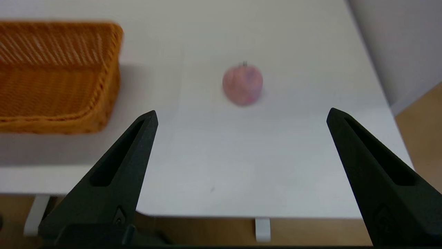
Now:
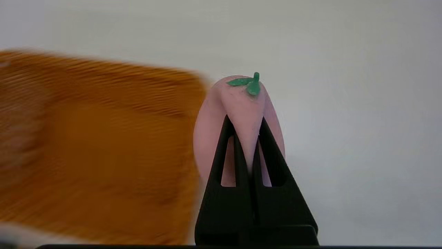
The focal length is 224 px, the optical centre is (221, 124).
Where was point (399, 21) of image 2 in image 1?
[272, 23]
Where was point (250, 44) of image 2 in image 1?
[174, 39]
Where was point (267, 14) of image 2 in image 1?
[186, 23]
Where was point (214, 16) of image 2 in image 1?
[148, 25]
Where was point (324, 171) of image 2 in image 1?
[233, 107]
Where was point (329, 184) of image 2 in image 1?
[237, 116]
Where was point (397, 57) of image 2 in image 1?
[274, 40]
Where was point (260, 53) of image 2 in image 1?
[181, 43]
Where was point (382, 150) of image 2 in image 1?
[273, 90]
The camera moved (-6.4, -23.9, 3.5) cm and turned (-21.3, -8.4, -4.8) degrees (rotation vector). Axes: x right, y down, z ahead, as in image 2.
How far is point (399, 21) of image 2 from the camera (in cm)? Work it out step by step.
Same point in image 1: (272, 23)
Lens distortion: small
With the camera's turn undone = (272, 23) rotated by (21.3, 8.4, 4.8) degrees = (346, -107)
Shift in y = -107 - 21 = -128 px
Pixels from centre = -107 - 124 = -231 px
Depth = (focal length * move down - pixels from centre * move ahead) / shift = (224 * (-23.9) - (-231) * 3.5) / (-128) = (-5353.6 - (-808.5)) / (-128) = -4545.1 / (-128) = 35.5 cm
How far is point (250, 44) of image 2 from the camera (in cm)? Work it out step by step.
Same point in image 1: (174, 39)
Lens distortion: small
With the camera's turn undone = (174, 39) rotated by (21.3, 8.4, 4.8) degrees = (213, -78)
Shift in y = -78 - 44 = -122 px
Pixels from centre = -78 - 124 = -202 px
Depth = (focal length * move down - pixels from centre * move ahead) / shift = (224 * (-23.9) - (-202) * 3.5) / (-122) = (-5353.6 - (-707)) / (-122) = -4646.6 / (-122) = 38.1 cm
